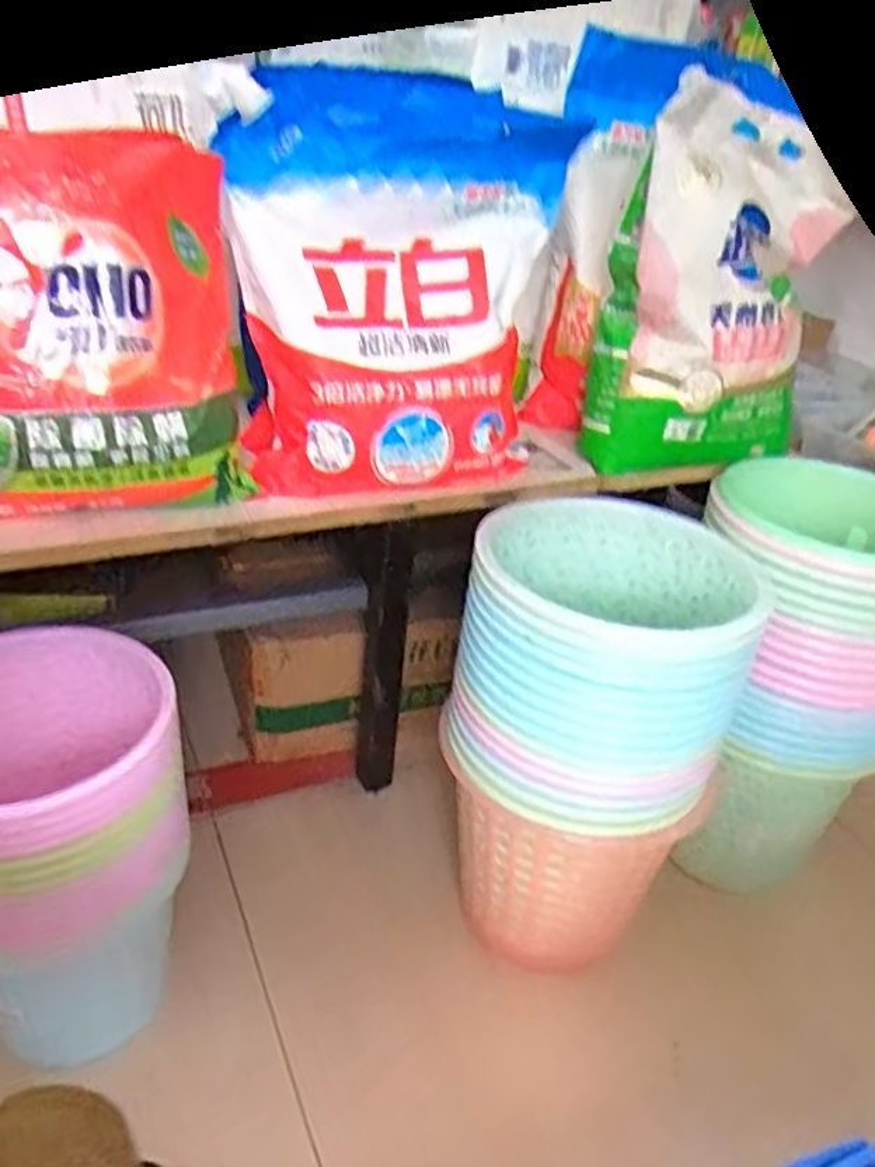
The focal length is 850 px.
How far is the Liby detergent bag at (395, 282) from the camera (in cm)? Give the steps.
Edge pixels: (390, 72), (390, 488)
Physical size: about 40.1 cm
Size in pixels = 488 - 72 = 416 px
Distance = focal length * physical size / size in pixels = 850 * 40.1 / 416 = 81.9 cm
